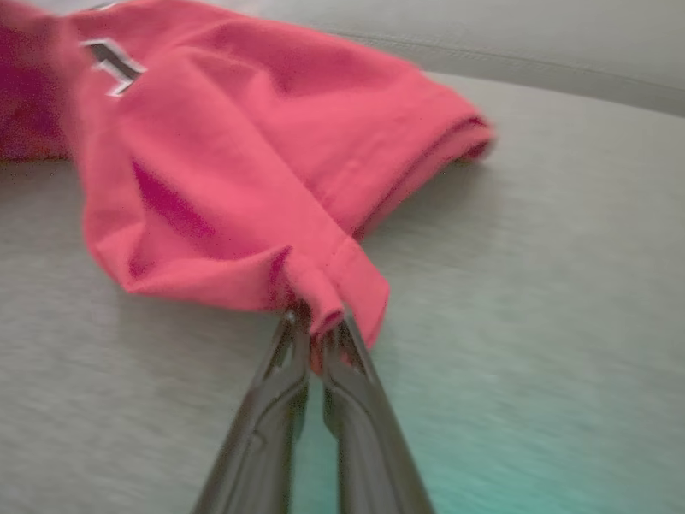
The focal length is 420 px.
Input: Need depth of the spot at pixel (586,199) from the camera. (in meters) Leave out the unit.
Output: 0.174
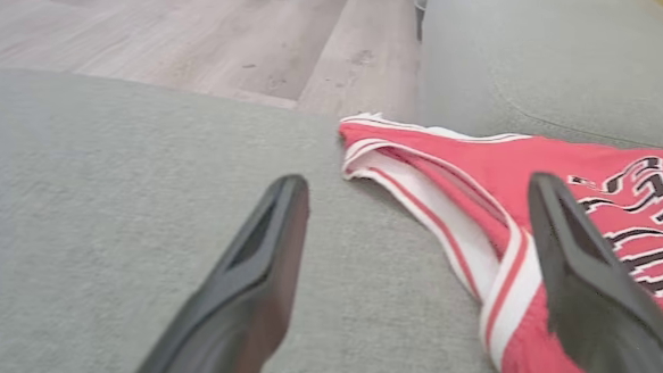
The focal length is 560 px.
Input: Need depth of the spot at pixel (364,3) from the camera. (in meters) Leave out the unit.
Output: 2.016
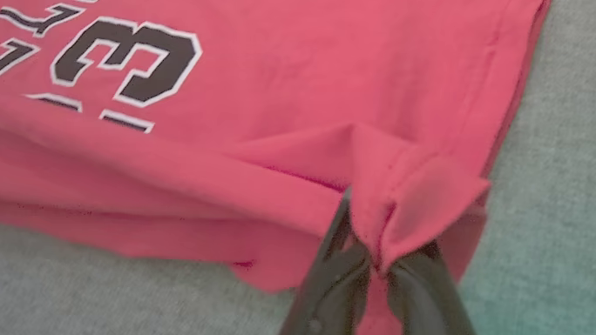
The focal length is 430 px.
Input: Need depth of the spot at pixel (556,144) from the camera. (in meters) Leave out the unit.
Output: 0.133
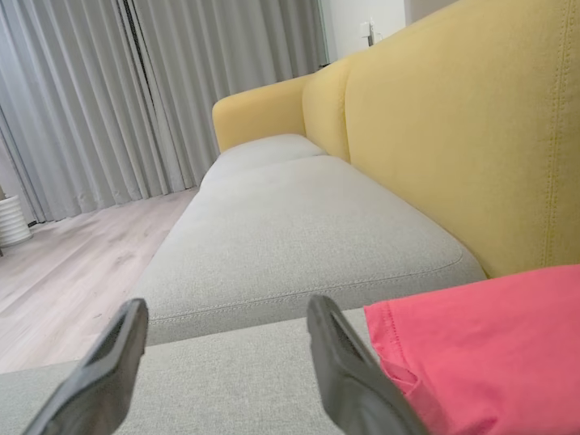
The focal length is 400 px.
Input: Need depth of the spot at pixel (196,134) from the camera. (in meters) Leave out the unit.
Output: 3.571
